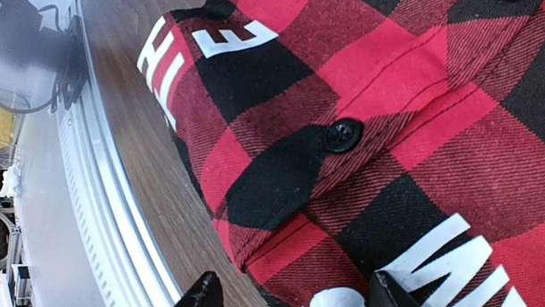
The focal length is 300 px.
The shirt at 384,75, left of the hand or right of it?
I'd say right.
